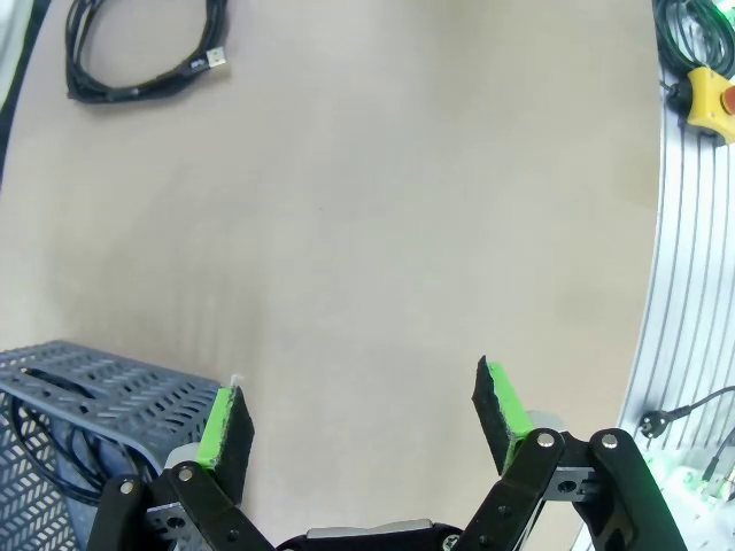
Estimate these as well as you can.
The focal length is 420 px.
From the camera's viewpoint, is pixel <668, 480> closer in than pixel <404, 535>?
no
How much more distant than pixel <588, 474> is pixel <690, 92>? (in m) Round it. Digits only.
0.27
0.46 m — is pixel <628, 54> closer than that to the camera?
yes
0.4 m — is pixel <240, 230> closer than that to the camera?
yes
